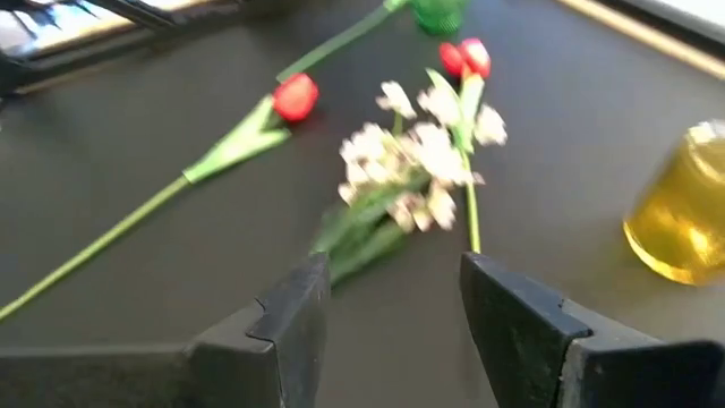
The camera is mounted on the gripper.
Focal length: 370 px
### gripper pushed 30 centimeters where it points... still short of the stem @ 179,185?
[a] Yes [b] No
[b] No

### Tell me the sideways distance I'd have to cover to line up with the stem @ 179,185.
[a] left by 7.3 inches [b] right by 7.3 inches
[a] left by 7.3 inches

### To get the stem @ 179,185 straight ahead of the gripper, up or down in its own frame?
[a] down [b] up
[a] down

